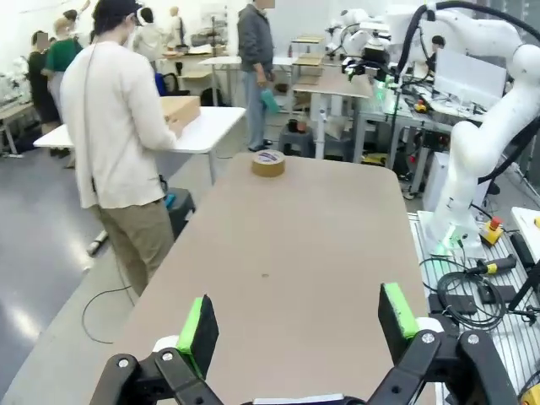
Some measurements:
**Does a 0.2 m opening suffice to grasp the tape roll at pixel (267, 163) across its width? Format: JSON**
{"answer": true}

